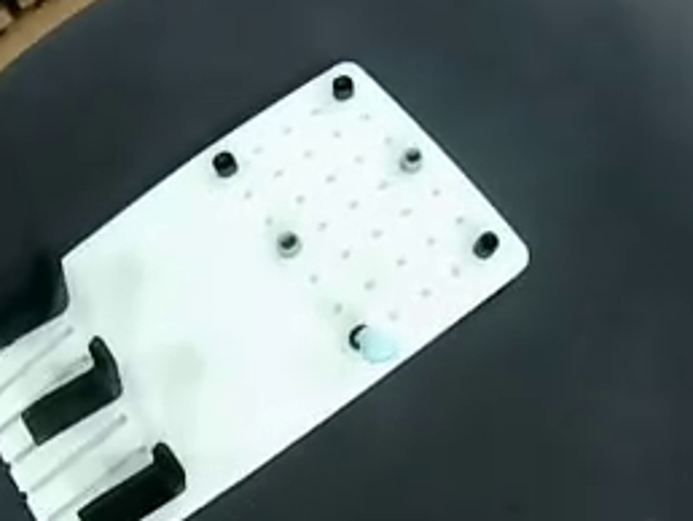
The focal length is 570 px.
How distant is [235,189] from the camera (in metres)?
0.303

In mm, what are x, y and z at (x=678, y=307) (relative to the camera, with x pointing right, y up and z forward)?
(188, -18, 283)

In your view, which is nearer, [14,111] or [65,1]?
[14,111]

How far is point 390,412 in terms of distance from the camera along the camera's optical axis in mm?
270

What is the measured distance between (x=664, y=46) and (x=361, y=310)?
294 mm

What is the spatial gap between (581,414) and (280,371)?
15.5 cm

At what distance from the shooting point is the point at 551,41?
0.341 meters

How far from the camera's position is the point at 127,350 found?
277 millimetres

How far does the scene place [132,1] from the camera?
366 millimetres

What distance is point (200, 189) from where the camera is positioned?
0.998 feet

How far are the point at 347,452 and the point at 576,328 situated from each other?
0.135 metres

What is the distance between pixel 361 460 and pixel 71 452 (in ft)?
0.502

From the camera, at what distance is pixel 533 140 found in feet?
1.037

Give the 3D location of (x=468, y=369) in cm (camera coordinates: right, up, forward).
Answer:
(6.1, -5.3, 27.6)

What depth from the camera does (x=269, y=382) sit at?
0.270 m

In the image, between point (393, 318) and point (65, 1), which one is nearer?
point (393, 318)

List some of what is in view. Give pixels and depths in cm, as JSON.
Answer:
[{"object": "board", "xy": [208, 326], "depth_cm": 28.0}, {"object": "small blue earbud", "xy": [369, 339], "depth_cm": 24.7}]

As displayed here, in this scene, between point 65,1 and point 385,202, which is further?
point 65,1
